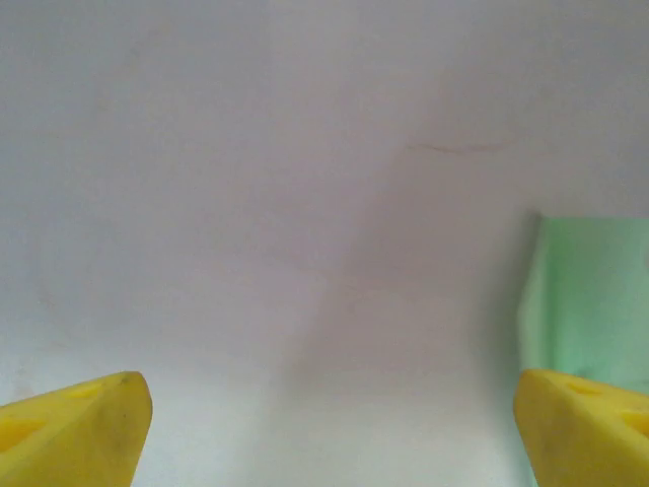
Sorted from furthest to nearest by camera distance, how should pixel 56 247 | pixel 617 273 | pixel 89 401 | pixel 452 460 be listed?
pixel 617 273
pixel 56 247
pixel 452 460
pixel 89 401

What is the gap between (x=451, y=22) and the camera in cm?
32.9

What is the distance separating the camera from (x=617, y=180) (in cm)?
29.3

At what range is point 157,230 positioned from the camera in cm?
25.4

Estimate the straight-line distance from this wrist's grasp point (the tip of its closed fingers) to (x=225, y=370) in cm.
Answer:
15.4

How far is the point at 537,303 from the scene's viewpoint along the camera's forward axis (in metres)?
0.258

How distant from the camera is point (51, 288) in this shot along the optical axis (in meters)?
0.238

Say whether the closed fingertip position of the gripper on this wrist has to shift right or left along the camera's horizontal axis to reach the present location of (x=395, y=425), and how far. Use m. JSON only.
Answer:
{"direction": "right", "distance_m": 0.039}

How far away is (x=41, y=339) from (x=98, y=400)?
195 mm

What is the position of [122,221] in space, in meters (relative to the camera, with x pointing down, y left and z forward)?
(-0.014, 0.130, 0.254)

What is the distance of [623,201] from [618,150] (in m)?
0.043

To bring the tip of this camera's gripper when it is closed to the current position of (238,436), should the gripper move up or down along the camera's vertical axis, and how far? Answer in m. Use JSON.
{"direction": "down", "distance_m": 0.073}

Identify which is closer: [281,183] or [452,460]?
[452,460]

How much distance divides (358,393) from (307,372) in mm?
32

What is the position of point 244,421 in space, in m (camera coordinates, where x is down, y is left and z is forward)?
(0.100, 0.045, 0.223)

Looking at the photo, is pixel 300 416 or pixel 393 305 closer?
pixel 300 416

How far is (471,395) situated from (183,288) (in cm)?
18.5

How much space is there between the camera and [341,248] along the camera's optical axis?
0.852 feet

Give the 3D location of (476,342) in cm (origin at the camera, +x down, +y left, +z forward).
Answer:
(6.2, -9.4, 24.7)

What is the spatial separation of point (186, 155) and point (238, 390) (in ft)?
0.517

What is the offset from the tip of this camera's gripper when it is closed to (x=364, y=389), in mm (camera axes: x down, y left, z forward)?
(51, -22, 140)

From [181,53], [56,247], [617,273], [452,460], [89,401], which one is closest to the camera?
[89,401]

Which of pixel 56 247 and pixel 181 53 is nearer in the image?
pixel 56 247

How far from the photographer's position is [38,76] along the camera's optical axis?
0.932ft

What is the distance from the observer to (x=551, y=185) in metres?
0.287

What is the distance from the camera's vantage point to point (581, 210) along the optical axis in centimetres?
28.2

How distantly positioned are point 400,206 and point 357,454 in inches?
6.11
